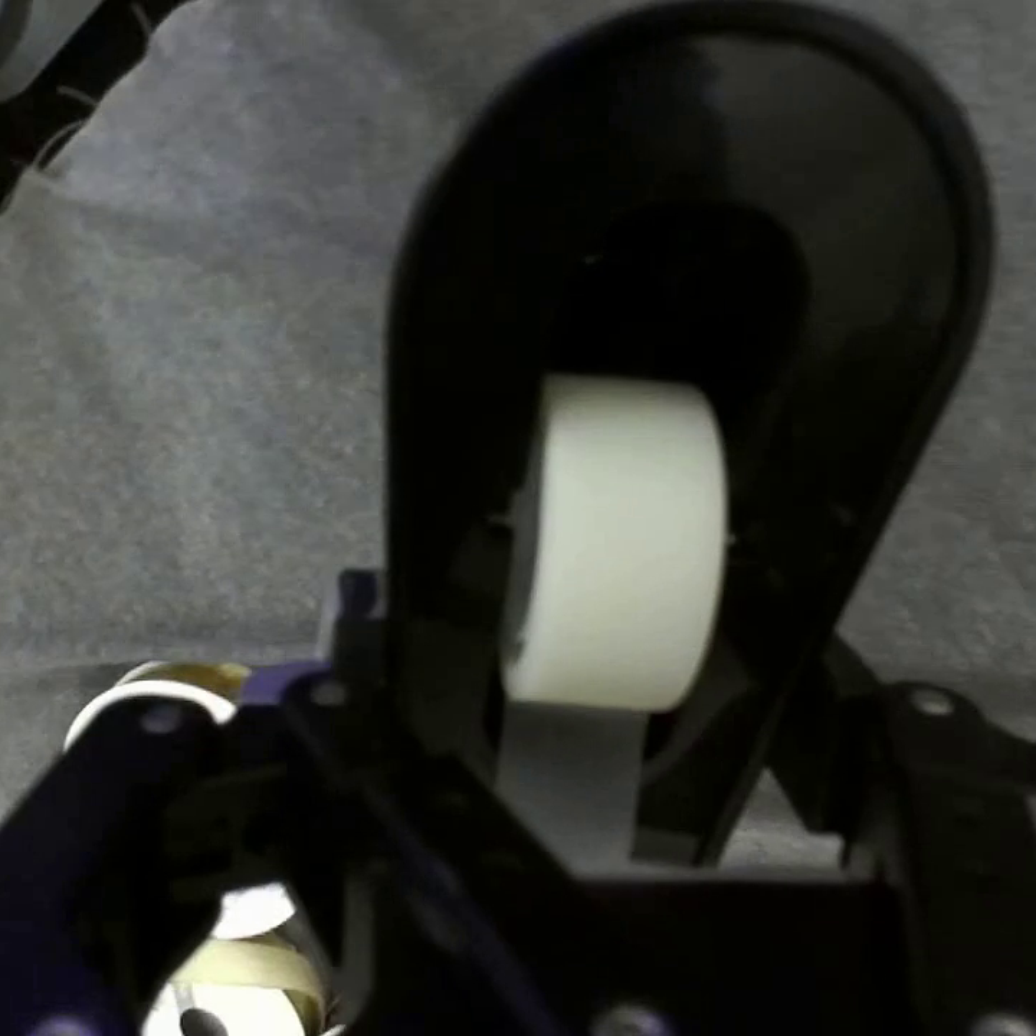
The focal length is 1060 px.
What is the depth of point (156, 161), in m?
0.327
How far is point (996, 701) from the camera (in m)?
0.294
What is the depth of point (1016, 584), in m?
0.285
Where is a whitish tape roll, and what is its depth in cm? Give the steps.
Pixel: (618, 512)
Edge pixels: (602, 707), (634, 382)
Span in pixels = sqrt((634 - 602)^2 + (707 - 382)^2) = 327 px
Physical span: about 4.3 cm
Depth = focal length * physical span / span in pixels = 1060 * 4.3 / 327 = 13.9 cm
